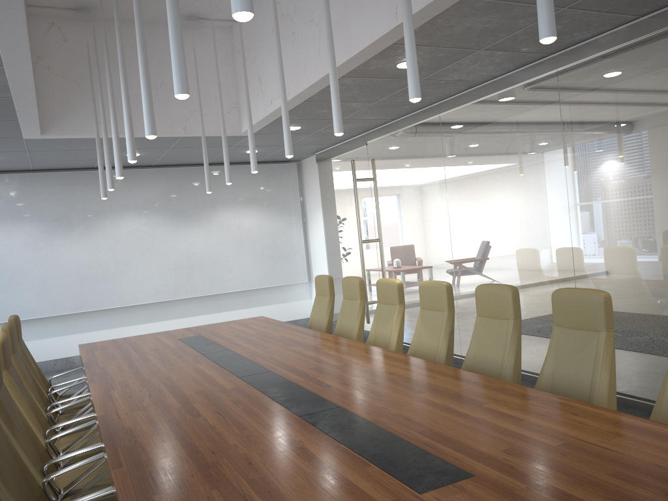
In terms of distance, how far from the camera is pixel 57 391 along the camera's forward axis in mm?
5503

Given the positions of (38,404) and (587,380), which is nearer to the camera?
(587,380)

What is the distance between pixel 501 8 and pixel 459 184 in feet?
10.5

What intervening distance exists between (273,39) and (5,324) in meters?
4.24

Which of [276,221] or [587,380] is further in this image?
[276,221]

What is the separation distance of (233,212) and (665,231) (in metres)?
8.01

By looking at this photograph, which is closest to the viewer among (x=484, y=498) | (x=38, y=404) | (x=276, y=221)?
(x=484, y=498)

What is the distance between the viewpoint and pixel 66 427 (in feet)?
16.6

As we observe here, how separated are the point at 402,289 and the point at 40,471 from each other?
3.43 meters

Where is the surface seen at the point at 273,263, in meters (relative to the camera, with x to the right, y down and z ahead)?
(-1.22, 0.27, 11.70)

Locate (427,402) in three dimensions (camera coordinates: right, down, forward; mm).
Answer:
(537, 873, 3316)

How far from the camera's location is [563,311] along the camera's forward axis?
382 cm

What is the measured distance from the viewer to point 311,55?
600cm

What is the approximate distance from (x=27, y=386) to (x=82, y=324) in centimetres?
570

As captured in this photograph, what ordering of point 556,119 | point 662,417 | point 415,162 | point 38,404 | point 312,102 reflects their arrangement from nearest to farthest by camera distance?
point 662,417 < point 38,404 < point 556,119 < point 312,102 < point 415,162

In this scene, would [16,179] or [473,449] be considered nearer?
[473,449]

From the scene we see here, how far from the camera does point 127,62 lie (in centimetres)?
770

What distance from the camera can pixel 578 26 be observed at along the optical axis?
198 inches

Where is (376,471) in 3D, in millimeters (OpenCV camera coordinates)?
(180, 933, 2438)

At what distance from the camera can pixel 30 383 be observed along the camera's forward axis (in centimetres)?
514

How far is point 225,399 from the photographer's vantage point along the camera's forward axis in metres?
3.81

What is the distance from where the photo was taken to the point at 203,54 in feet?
26.7

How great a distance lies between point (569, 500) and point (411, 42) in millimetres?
2451
